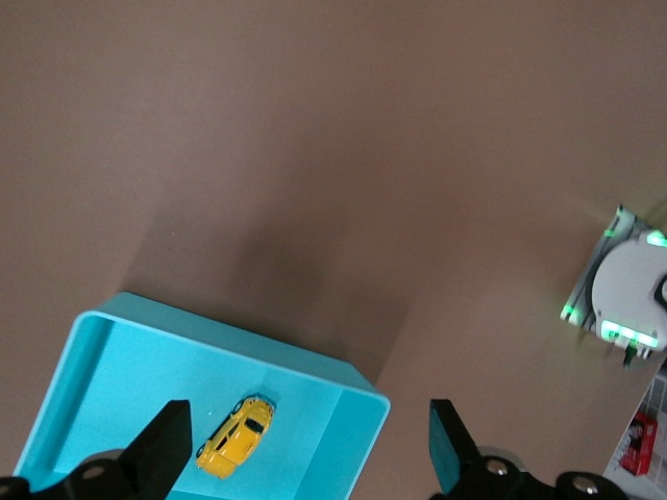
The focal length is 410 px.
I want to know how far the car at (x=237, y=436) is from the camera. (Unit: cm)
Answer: 46.1 centimetres.
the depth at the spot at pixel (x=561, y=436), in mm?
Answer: 672 millimetres, roughly.
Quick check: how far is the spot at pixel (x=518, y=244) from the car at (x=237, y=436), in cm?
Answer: Roughly 44.7 centimetres.
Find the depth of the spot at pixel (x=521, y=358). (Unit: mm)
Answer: Close to 614 millimetres.
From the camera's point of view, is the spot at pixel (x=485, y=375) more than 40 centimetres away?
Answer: yes
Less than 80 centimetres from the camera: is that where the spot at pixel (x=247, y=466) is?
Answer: yes
